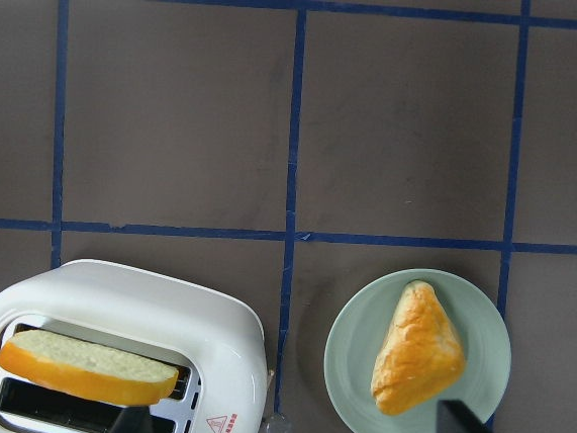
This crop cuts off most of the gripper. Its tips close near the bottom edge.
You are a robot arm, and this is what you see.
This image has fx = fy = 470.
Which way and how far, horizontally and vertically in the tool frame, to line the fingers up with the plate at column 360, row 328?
right 10.0 centimetres; down 6.7 centimetres
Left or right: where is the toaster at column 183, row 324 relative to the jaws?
left
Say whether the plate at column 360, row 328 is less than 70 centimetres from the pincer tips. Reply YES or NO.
YES
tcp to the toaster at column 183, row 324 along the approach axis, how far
19.3 centimetres
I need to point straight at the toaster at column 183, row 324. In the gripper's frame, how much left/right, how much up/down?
left 6.8 centimetres; down 2.1 centimetres
